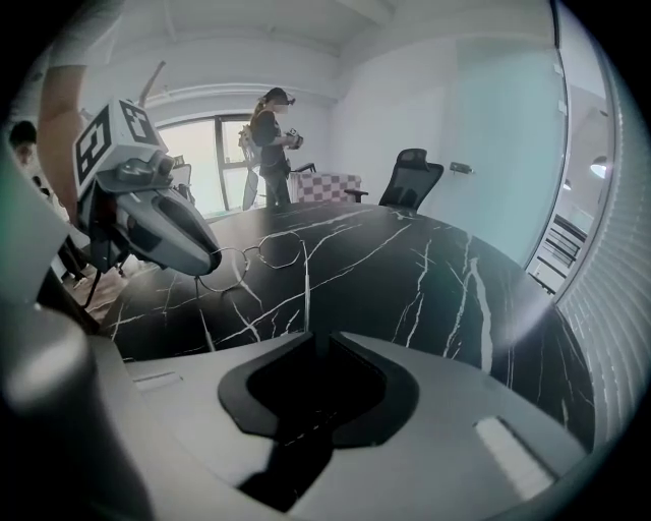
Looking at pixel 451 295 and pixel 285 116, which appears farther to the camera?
pixel 285 116

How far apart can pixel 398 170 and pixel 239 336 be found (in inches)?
66.02

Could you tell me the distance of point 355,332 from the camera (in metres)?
0.12

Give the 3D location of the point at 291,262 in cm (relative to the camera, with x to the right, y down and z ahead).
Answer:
(-4.7, 0.7, 21.1)

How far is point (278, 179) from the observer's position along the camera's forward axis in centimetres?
137.6

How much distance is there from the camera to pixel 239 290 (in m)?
0.16

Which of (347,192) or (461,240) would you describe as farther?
(347,192)

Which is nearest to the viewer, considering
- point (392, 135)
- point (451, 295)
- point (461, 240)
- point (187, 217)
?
point (187, 217)

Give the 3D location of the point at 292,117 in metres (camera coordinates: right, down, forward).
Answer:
(-0.575, -2.491, 2.140)

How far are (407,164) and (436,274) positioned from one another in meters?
1.43

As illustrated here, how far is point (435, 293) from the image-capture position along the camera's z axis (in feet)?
0.53

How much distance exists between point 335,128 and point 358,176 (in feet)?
5.73

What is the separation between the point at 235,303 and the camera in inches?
5.61

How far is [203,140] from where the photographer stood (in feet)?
6.03

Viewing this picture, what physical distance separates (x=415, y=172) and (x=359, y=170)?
1171 millimetres

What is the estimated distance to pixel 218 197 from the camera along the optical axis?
2.47 metres

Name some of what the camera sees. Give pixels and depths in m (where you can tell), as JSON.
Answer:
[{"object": "black marbled table", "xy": [436, 274], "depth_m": 0.195}, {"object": "glasses", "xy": [274, 250]}]

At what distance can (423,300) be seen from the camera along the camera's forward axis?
0.15 metres
